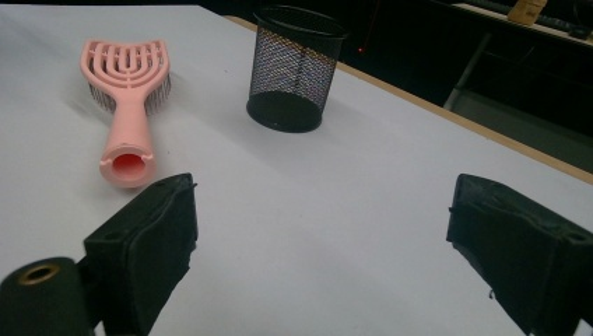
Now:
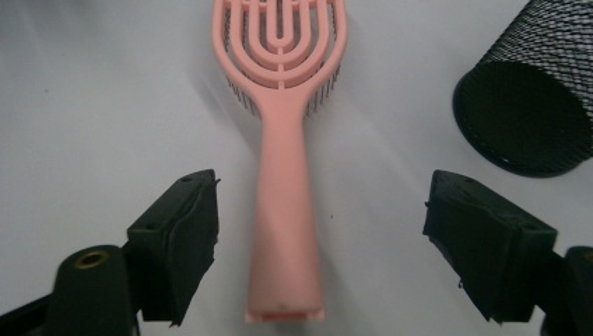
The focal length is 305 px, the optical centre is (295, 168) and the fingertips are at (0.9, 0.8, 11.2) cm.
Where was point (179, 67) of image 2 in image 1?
[55, 96]
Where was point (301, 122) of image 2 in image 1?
[143, 104]
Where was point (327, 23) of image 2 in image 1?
[157, 62]
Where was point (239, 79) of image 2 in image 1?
[100, 84]
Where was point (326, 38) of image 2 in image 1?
[157, 66]
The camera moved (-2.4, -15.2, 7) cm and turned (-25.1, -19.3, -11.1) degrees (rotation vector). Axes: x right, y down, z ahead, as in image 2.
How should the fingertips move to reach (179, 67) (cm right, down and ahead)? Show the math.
In image 1: (55, 96)
Lens distortion: small
Without the rotation = (55, 96) rotated by (25.1, 19.3, 11.1) degrees = (186, -82)
Disparity in y = -82 - 67 = -149 px
Pixels from centre = -82 - 168 = -250 px
Depth = (focal length * move down - pixels from centre * move ahead) / disparity = (305 * (-15.2) - (-250) * 7) / (-149) = (-4636 - (-1750)) / (-149) = -2886 / (-149) = 19.4 cm
Right of the camera = (x - centre x) * depth / focal length = (179 - 295) * 19.4 / 305 = -7.4 cm
Down from the camera = (y - centre y) * depth / focal length = (67 - 168) * 19.4 / 305 = -6.4 cm
From the fingertips = (right, down, depth) - fingertips = (-7.4, -6.4, 19.4) - (0.9, 0.8, 11.2) = (-8.3, -7.2, 8.2) cm
Between the fingers? no
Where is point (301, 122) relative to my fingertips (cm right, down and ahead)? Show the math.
In image 1: (143, 104)
Lens distortion: small
Without the rotation = (143, 104) rotated by (25.1, 19.3, 11.1) degrees = (268, -69)
Disparity in y = -69 - 122 = -191 px
Pixels from centre = -69 - 168 = -237 px
Depth = (focal length * move down - pixels from centre * move ahead) / disparity = (305 * (-15.2) - (-237) * 7) / (-191) = (-4636 - (-1659)) / (-191) = -2977 / (-191) = 15.6 cm
Right of the camera = (x - centre x) * depth / focal length = (301 - 295) * 15.6 / 305 = 0.3 cm
Down from the camera = (y - centre y) * depth / focal length = (122 - 168) * 15.6 / 305 = -2.4 cm
From the fingertips = (right, down, depth) - fingertips = (0.3, -2.4, 15.6) - (0.9, 0.8, 11.2) = (-0.6, -3.2, 4.4) cm
Between the fingers? no
